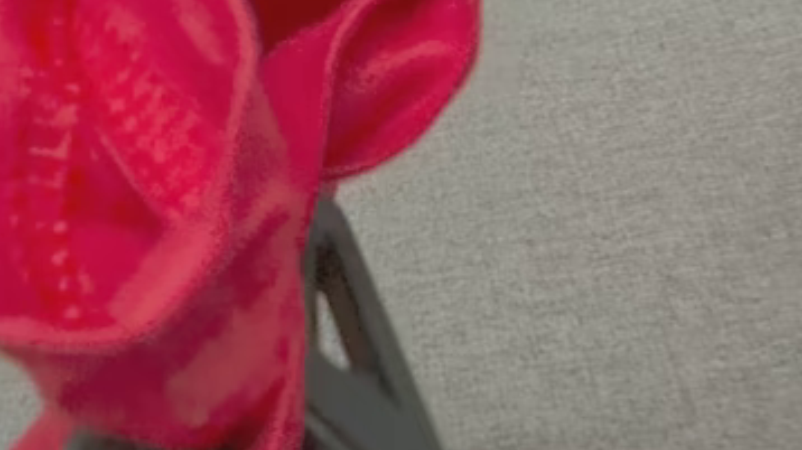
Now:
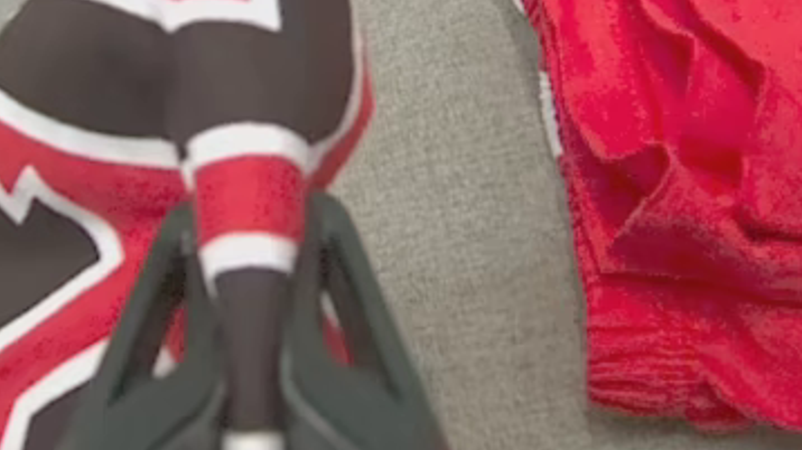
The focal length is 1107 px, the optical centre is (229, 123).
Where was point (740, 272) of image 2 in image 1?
out of view
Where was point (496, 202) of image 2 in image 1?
out of view
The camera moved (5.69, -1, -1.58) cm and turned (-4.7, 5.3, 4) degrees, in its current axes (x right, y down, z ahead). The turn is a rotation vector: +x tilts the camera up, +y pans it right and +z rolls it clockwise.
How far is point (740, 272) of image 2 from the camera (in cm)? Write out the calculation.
In image 1: out of view, so can't triangulate
Depth: about 18.0 cm
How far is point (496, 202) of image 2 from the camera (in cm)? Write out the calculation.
In image 1: out of view, so can't triangulate
Depth: about 24.9 cm
